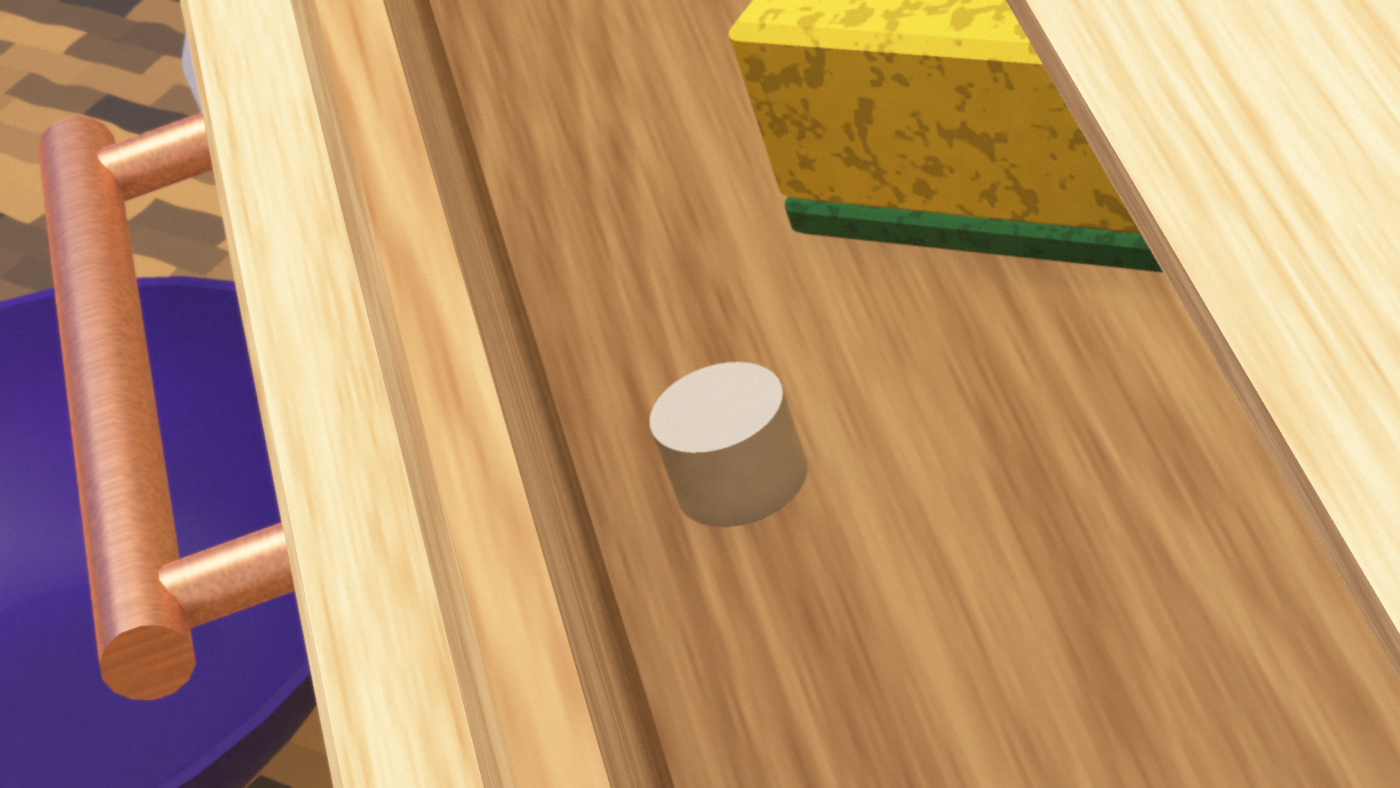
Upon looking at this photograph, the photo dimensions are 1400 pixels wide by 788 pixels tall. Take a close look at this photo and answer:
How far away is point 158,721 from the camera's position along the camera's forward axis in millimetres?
732

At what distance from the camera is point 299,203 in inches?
14.43

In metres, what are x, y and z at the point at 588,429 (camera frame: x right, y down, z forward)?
(-0.016, 0.005, 0.530)

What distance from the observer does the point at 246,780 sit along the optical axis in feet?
2.23

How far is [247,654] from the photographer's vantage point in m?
0.74

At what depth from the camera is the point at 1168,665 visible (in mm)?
459

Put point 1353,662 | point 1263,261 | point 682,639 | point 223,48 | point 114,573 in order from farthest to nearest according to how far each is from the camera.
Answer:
1. point 682,639
2. point 1353,662
3. point 114,573
4. point 223,48
5. point 1263,261

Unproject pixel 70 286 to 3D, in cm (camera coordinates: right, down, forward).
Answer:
(-8.2, -1.4, 47.4)

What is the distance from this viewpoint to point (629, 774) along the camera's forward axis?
0.36 m

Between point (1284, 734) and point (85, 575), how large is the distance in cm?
38.8

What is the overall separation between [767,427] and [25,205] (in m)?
0.45

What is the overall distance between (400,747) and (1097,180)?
23.8 cm

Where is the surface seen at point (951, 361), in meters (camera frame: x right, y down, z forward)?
(0.036, -0.005, 0.519)

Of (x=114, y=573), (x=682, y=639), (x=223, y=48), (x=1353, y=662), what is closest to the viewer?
(x=223, y=48)

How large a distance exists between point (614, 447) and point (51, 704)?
0.845 feet

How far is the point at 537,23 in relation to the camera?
0.62m

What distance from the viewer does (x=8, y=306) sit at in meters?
0.79

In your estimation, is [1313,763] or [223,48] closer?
[223,48]

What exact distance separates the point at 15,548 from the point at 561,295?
264mm

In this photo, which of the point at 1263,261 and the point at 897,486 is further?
the point at 897,486

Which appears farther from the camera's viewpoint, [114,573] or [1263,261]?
[114,573]

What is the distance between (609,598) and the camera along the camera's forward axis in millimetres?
477

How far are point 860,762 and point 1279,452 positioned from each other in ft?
0.59
